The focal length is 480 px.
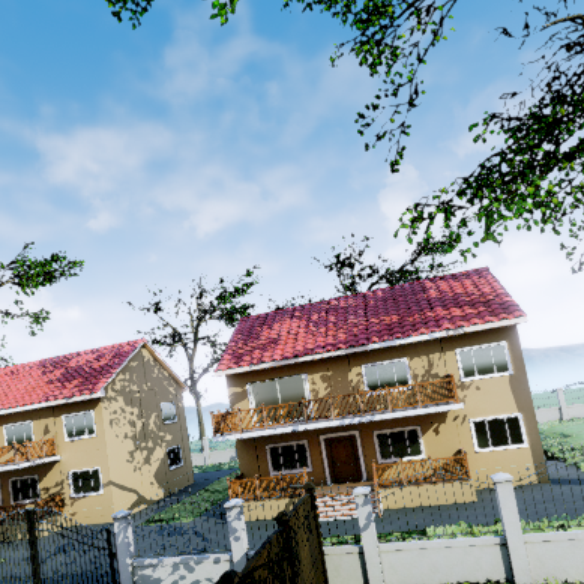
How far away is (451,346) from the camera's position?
21.1 m

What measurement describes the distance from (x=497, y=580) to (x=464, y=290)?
15.5 m

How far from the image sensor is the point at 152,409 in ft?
95.7

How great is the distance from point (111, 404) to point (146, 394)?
392 centimetres

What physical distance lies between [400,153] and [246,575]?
2285 centimetres

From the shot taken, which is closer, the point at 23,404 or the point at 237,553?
the point at 237,553

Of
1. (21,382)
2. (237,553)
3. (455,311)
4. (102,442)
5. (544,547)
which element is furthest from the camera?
(21,382)

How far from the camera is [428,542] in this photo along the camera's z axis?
10722 millimetres

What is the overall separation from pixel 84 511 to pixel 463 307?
21.4 m

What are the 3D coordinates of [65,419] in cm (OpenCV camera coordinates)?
(-1233, 699, 2448)

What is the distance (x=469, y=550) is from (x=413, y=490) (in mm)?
8176

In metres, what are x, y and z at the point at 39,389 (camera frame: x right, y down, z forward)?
(-14.40, 5.63, 25.81)

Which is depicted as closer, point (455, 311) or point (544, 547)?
point (544, 547)

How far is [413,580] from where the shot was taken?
1064cm

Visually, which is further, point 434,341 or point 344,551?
point 434,341

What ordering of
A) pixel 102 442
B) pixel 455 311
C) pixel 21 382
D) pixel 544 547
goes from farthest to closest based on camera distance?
1. pixel 21 382
2. pixel 102 442
3. pixel 455 311
4. pixel 544 547

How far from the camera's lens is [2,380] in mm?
29083

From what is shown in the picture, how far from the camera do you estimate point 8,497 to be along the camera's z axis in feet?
80.0

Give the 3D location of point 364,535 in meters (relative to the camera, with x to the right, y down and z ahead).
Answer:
(1.71, 5.84, 10.93)

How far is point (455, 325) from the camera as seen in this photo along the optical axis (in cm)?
2079

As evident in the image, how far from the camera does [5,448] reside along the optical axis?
2168cm

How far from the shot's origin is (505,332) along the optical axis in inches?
817

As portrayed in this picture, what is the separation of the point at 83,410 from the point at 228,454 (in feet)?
63.9
